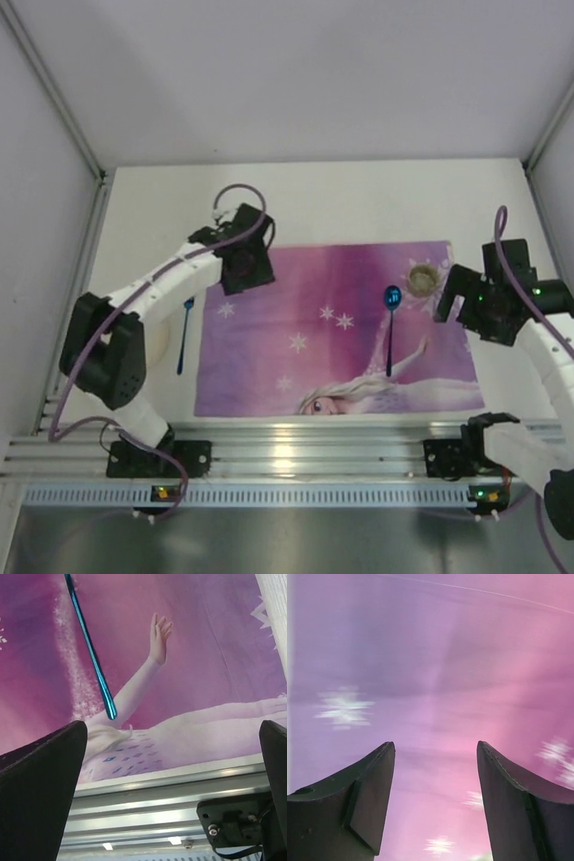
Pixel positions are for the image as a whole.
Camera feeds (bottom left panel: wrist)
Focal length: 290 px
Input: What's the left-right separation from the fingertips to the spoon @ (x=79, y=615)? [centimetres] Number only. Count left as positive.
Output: 8.9
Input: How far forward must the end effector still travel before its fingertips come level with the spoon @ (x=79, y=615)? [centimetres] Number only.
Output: 14.3
